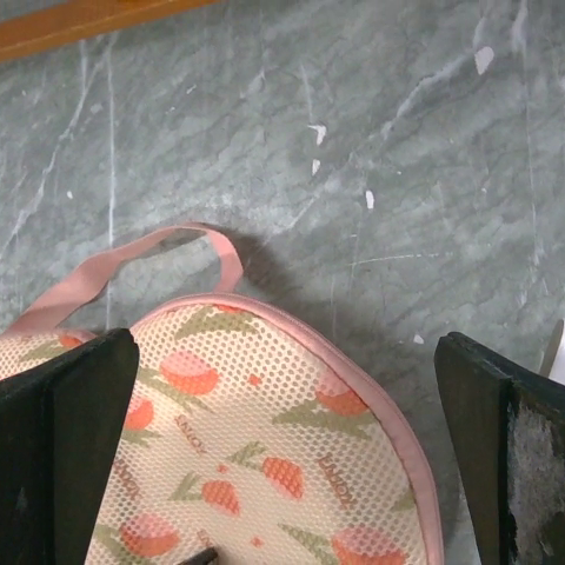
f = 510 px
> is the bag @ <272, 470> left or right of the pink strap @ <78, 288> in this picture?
right
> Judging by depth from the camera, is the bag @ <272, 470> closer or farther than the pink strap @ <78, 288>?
closer
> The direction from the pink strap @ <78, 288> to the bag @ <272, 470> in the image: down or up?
down
